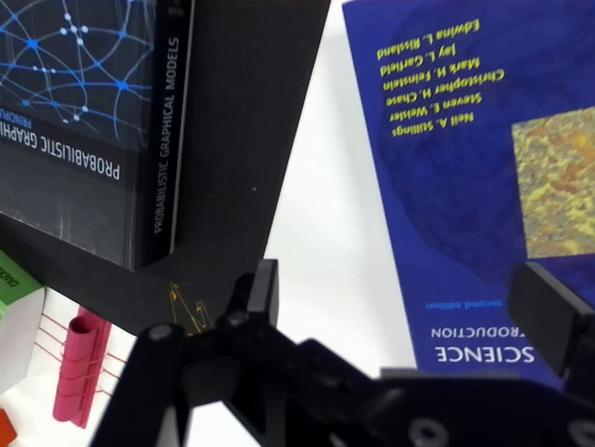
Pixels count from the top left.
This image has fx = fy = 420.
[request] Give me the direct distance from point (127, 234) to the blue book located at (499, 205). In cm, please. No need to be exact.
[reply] 26 cm
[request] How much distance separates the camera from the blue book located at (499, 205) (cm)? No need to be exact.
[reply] 23 cm
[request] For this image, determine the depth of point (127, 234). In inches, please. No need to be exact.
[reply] 13 in
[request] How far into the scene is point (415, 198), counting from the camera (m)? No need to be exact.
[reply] 0.24 m
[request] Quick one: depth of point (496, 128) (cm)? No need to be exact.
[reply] 22 cm
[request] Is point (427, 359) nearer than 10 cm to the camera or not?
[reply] nope
